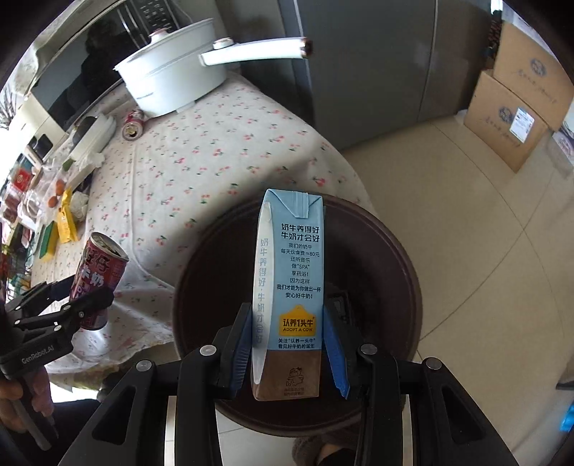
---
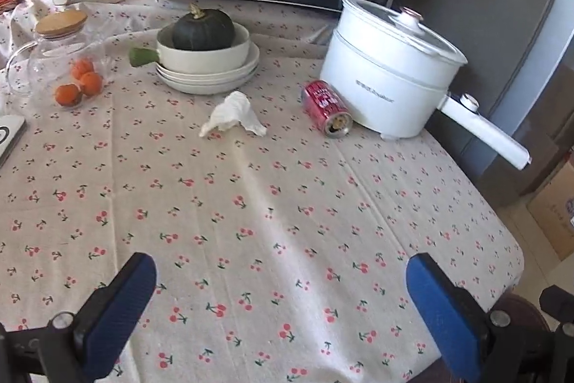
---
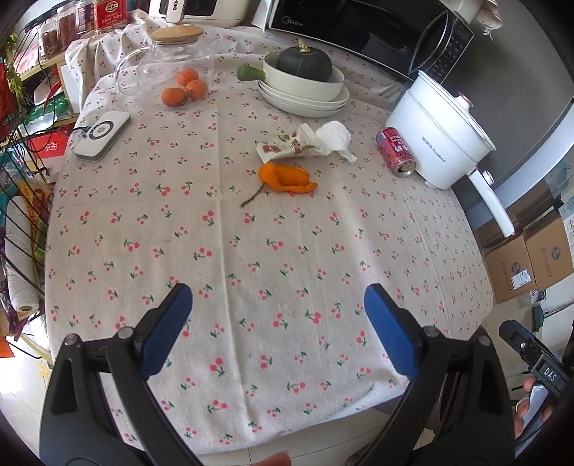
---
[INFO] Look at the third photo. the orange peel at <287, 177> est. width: 1.3in
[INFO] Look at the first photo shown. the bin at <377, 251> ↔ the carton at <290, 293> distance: 6.1in
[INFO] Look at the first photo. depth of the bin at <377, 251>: 9.1in
